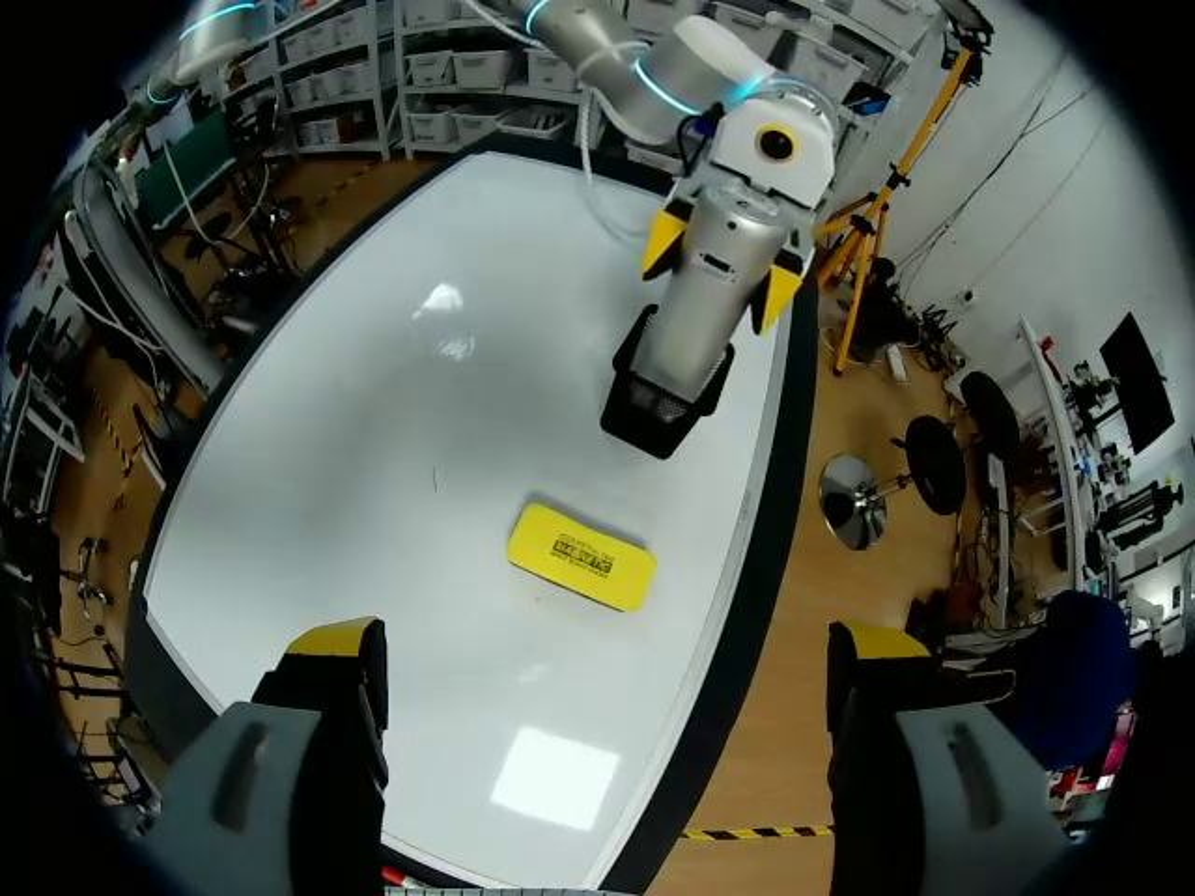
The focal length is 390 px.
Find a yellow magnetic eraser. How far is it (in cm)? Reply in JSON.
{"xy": [587, 560], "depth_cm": 28.3}
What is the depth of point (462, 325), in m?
0.38
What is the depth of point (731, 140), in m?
0.19
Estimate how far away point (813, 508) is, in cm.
126.8
